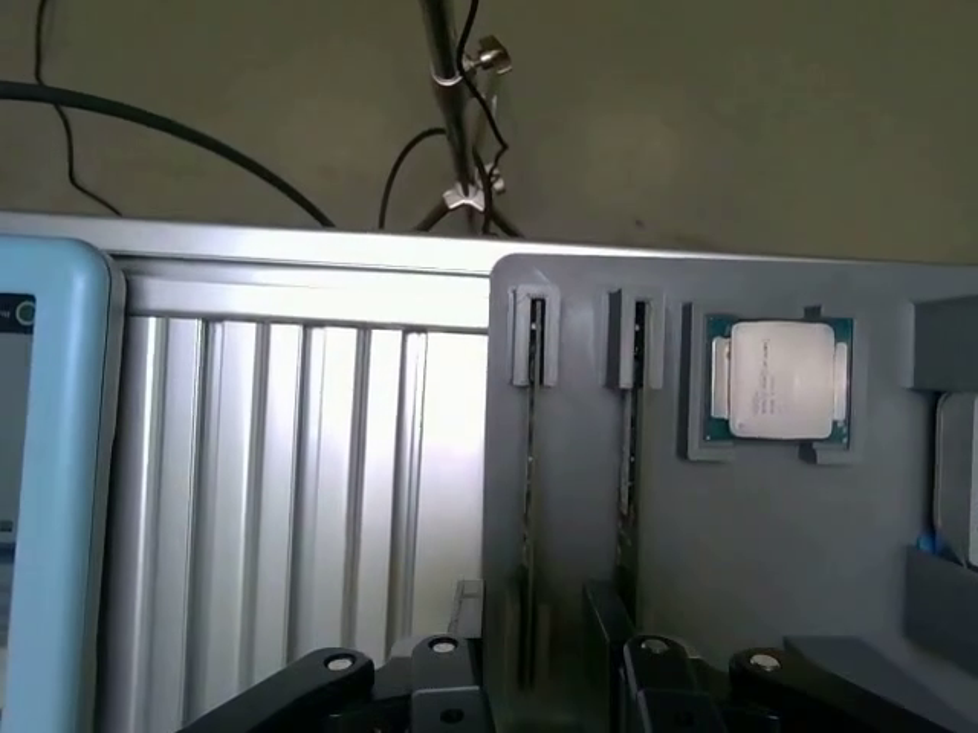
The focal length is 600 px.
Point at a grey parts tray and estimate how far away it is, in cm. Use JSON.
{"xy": [769, 541], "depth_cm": 22.6}
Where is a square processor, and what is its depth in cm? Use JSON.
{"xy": [780, 373], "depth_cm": 21.3}
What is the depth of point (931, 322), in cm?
21.6
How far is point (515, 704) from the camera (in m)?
0.219
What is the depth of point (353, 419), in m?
0.239
